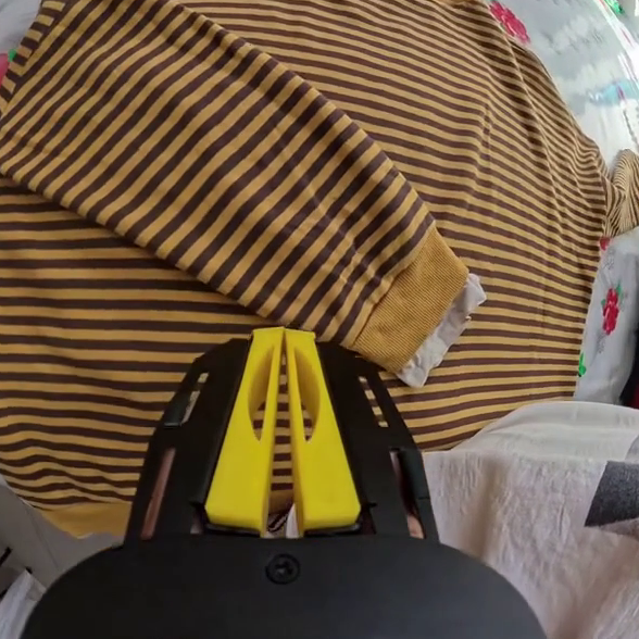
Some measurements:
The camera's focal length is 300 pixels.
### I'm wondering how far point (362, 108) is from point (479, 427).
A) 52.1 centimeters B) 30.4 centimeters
B

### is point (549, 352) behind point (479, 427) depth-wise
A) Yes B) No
A

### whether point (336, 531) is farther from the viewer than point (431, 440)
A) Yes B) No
B

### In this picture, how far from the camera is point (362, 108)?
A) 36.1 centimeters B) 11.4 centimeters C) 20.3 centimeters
C

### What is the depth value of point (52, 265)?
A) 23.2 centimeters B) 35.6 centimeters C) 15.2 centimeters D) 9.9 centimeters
C

